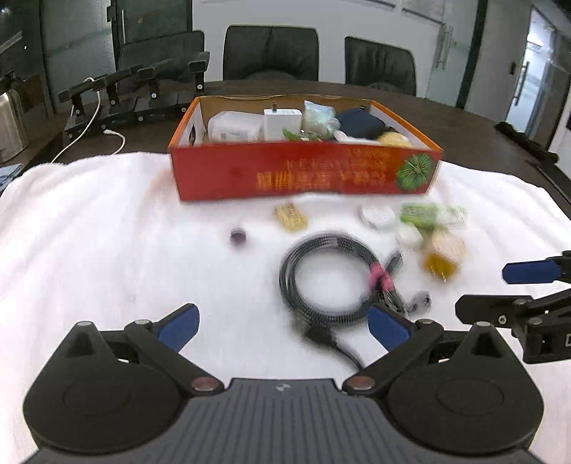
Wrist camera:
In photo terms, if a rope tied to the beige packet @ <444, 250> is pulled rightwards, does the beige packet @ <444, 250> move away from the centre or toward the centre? away from the centre
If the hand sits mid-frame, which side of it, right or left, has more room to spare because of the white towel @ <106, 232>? right
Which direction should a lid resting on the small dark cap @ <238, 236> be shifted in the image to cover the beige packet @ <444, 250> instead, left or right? right
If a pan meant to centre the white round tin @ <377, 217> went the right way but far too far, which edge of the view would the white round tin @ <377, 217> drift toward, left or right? left
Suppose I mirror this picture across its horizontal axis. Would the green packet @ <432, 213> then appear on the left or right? right
